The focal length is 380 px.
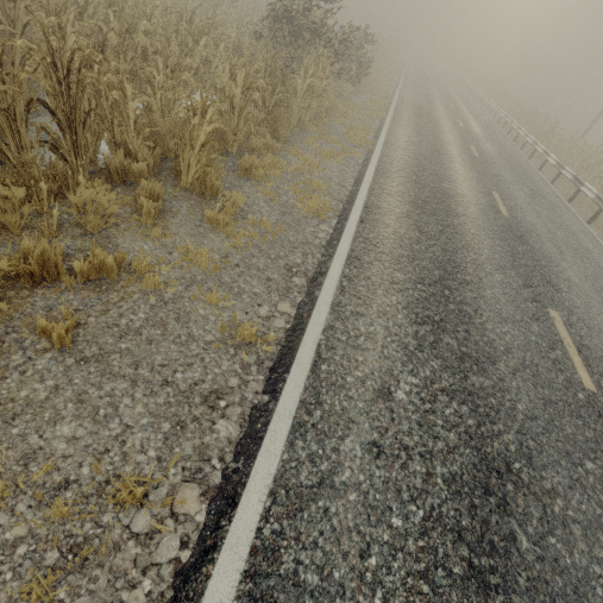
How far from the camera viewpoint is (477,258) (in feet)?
23.1

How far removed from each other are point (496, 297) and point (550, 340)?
0.93 metres

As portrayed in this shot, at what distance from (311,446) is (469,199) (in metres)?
8.61

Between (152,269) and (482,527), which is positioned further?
(152,269)

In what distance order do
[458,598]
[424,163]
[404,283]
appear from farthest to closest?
[424,163] > [404,283] > [458,598]

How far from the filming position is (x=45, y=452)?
2679 millimetres

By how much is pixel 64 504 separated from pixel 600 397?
5892 mm

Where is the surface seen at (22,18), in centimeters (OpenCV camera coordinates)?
(-508, -515, 647)

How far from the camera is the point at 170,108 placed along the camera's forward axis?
23.8ft

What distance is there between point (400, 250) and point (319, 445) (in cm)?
399

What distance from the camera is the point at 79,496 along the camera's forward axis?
2573 mm

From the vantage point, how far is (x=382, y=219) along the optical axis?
23.2 feet

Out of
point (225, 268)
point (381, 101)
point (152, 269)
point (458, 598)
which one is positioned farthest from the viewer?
point (381, 101)

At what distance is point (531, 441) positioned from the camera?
4025 millimetres

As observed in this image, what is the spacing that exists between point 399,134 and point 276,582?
13.3m

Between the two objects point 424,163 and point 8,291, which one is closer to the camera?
point 8,291

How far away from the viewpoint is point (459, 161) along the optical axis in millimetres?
12627

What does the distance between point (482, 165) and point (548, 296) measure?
8191 mm

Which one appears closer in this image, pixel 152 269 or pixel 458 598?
pixel 458 598

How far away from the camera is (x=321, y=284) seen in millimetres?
4993

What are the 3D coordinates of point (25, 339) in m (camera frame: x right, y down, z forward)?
(-2.33, 0.31, 3.20)

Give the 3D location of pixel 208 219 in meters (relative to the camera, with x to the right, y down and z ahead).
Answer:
(-1.32, -1.18, 5.31)

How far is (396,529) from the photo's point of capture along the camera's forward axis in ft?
9.63
